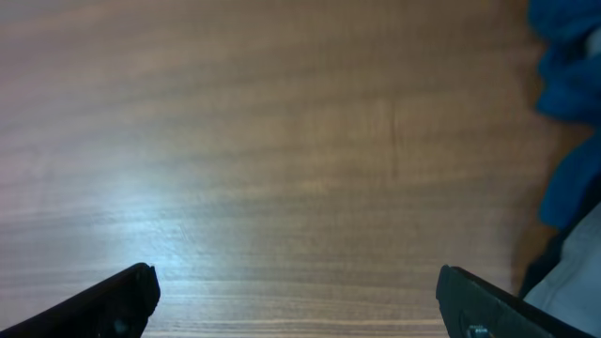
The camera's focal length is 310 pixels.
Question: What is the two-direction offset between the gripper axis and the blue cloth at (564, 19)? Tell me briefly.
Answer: You'd move 26.1cm to the right and 8.1cm up.

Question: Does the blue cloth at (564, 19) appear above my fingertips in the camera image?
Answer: Yes.

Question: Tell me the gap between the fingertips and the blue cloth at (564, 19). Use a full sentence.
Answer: The separation between the fingertips and the blue cloth at (564, 19) measures 37.8cm.

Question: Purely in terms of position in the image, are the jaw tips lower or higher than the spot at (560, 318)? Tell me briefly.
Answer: The jaw tips are higher in the image.

